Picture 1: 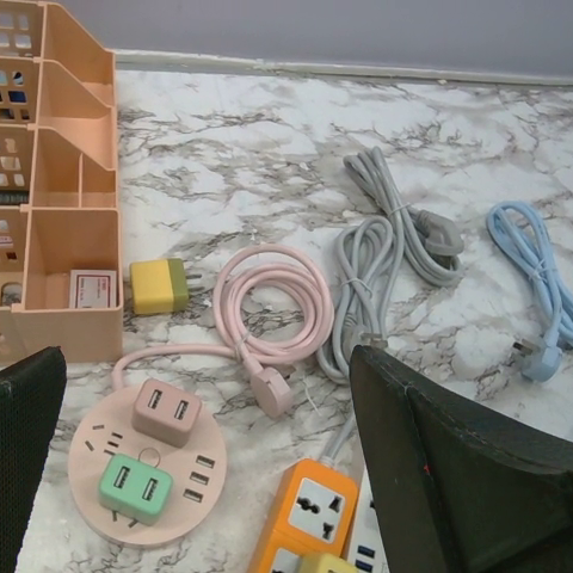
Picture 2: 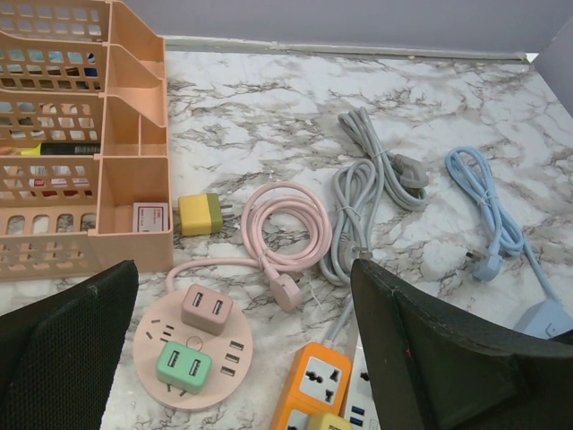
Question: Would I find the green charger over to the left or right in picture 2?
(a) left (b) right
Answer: (a)

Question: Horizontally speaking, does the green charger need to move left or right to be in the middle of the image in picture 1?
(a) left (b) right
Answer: (b)

